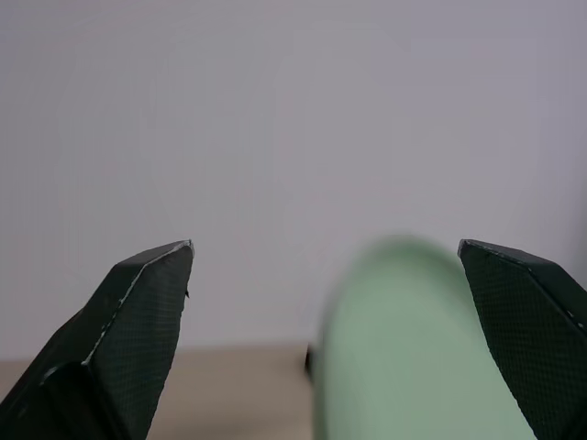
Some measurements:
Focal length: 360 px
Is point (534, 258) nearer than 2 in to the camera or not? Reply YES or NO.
NO.
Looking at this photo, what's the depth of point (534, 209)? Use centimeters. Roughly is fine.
That's 83 cm.
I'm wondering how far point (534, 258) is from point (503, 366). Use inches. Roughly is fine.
1 in or so.
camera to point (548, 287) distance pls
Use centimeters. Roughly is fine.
The camera is 7 cm from point (548, 287).
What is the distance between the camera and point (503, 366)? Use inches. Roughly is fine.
3 in from the camera.
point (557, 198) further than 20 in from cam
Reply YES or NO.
YES.
